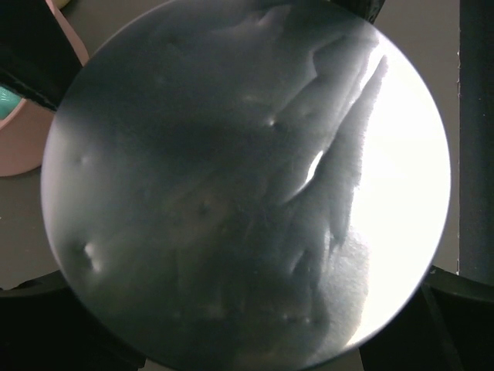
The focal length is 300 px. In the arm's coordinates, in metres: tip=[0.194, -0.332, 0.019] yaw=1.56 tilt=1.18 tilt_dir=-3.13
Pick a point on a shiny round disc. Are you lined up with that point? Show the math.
Shiny round disc: at (245, 168)
Spot straight below the gripper: (252, 224)
Gap right in the image: about 0.004 m
Gap up in the image: about -0.005 m, ignoring height (the point only appears above the landing spot because of the viewpoint)
Image right, in the arm's axes = (cos(yaw), sin(yaw)) = (cos(1.56), sin(1.56)) = (0.011, 1.000)
Image up, in the arm's axes = (-sin(yaw), cos(yaw)) = (-1.000, 0.011)
Move = gap right * image right + gap up * image up = 0.004 * (0.011, 1.000) + (-0.005) * (-1.000, 0.011) = (0.005, 0.004) m
Goal = tip + move = (0.194, -0.332) + (0.005, 0.004) = (0.199, -0.328) m
Distance to move = sqrt(0.005^2 + 0.004^2) = 0.006 m
Lined up (within 0.02 m)? 0.006 < 0.02, so yes
